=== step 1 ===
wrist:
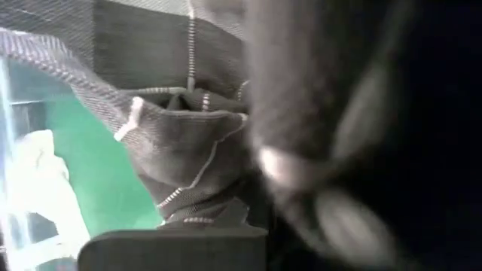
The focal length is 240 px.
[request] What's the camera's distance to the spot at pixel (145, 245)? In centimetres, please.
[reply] around 3.4 cm
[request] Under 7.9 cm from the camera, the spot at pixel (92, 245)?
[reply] yes
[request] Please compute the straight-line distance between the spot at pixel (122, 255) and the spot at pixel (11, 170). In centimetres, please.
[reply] around 60.4 cm
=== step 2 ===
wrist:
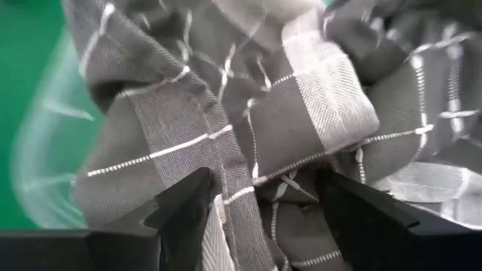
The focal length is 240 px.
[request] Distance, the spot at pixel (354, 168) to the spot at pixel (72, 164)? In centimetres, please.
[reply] around 28.0 cm
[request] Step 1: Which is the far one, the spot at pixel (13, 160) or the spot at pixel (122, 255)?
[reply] the spot at pixel (13, 160)
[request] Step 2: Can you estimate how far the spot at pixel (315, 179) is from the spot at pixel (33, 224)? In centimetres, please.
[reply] around 31.1 cm
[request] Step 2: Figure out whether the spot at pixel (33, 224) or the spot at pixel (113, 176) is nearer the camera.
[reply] the spot at pixel (113, 176)
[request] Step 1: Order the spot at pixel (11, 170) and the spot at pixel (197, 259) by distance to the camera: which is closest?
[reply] the spot at pixel (197, 259)
